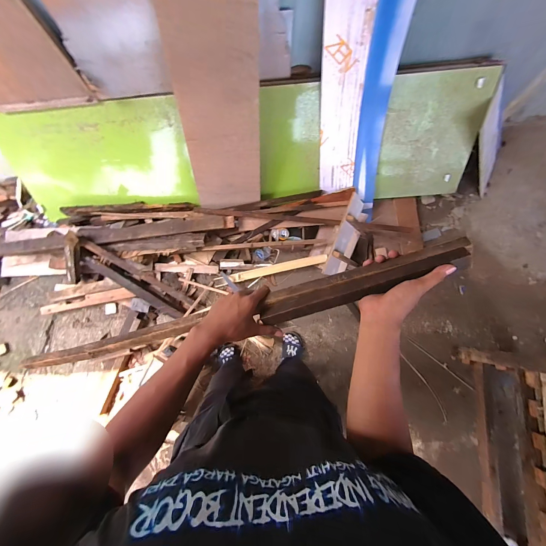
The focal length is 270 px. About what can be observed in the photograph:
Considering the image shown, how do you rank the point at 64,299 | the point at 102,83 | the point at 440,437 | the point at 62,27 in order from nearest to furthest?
1. the point at 62,27
2. the point at 102,83
3. the point at 440,437
4. the point at 64,299

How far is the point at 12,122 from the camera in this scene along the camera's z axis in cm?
128.5

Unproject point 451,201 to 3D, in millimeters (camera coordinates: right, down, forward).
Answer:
(1029, -410, 1530)

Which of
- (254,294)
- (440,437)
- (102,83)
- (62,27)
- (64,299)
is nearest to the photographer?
(254,294)

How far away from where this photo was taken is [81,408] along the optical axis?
1526mm

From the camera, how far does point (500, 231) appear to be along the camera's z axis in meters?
1.483

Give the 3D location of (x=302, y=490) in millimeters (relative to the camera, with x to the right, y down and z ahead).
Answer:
(27, 199, 243)

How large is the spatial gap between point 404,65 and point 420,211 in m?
0.739

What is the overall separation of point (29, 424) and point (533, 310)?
2928 mm

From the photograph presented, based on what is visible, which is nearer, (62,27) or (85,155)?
(62,27)

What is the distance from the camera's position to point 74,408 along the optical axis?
153.0cm

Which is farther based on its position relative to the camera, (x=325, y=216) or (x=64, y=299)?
(x=64, y=299)

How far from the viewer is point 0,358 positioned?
1.564 meters

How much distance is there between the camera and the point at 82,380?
1.543 m

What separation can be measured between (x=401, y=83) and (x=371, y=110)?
0.517ft

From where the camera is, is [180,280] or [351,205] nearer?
[351,205]

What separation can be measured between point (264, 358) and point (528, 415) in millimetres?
1159

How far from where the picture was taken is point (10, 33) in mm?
1007

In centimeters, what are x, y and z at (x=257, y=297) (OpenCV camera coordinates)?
(-2.9, 4.6, 49.9)

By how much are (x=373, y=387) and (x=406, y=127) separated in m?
1.320

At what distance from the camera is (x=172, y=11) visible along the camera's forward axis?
2.770ft

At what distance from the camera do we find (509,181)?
1504 millimetres

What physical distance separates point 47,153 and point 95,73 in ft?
2.070
